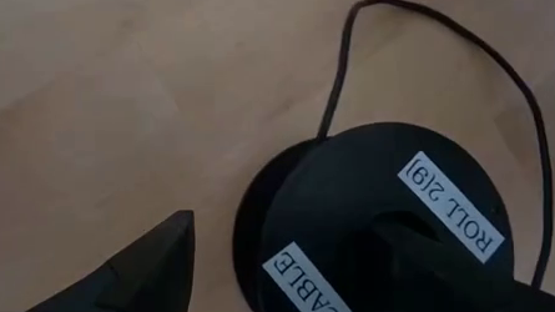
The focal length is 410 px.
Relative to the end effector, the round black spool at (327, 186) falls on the right.
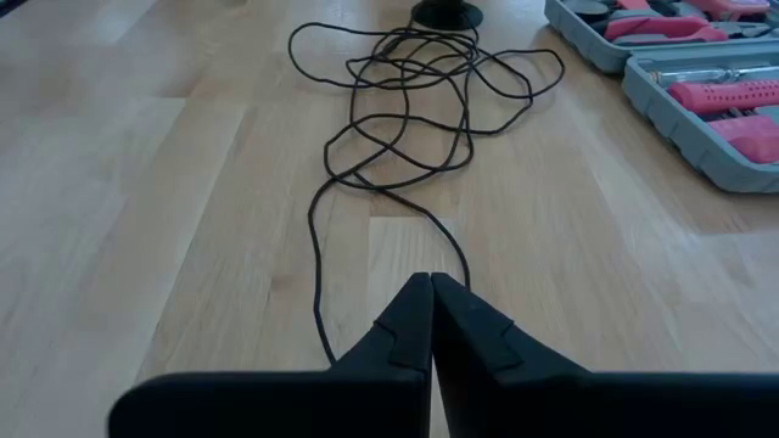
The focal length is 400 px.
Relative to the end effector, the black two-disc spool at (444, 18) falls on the right.
